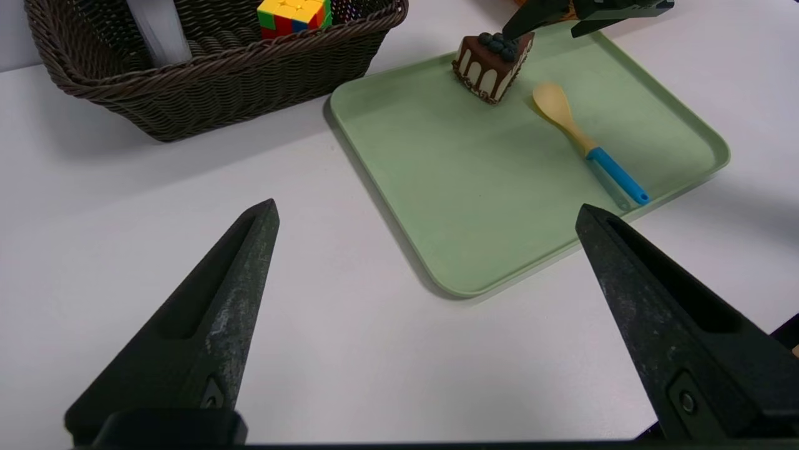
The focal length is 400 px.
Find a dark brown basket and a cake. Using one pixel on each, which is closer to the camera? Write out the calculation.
Dark brown basket: at (248, 75), depth ≈ 34.7 cm
Cake: at (492, 55), depth ≈ 42.7 cm
Compare the depths: 34.7 < 42.7
Closer: dark brown basket
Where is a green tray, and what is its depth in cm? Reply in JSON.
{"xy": [484, 179], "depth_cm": 39.8}
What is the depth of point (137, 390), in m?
0.06
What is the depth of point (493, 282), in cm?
34.3
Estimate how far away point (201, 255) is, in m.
0.33
